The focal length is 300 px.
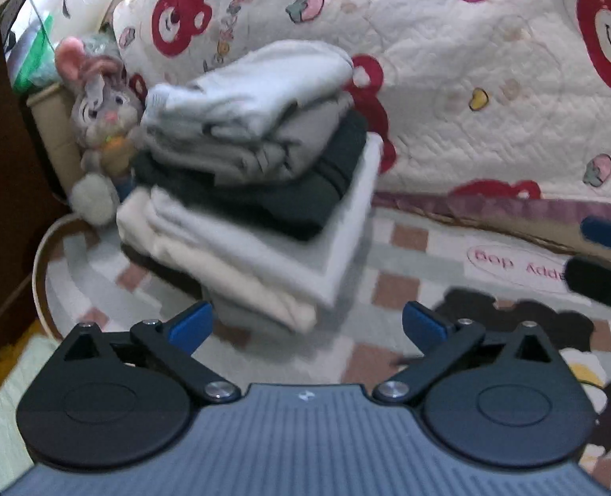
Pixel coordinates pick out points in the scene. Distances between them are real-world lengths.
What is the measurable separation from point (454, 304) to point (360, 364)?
0.17 meters

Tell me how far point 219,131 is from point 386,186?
411mm

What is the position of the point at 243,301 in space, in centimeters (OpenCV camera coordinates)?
(-6.4, 5.5, 29.9)

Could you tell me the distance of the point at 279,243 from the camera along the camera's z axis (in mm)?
284

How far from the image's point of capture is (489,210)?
49.1 cm

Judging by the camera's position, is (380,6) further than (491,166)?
No

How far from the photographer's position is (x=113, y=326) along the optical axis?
41.0cm

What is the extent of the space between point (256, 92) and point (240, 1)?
0.43 m

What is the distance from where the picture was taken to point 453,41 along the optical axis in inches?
13.12

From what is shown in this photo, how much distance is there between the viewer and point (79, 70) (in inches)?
17.64

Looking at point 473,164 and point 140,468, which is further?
point 473,164

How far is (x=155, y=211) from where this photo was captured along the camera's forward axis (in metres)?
0.28

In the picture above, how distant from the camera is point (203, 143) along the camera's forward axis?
0.828 ft

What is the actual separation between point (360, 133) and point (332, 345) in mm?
280

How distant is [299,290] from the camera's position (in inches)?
11.42

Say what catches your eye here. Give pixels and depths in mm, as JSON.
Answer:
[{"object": "plush rabbit", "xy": [103, 109], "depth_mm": 512}, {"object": "checked mat", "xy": [396, 283], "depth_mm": 444}, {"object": "pale grey garment", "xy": [262, 80], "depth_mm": 262}]

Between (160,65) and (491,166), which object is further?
(160,65)

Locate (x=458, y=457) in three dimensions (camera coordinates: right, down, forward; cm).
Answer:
(2.9, 4.0, 4.0)
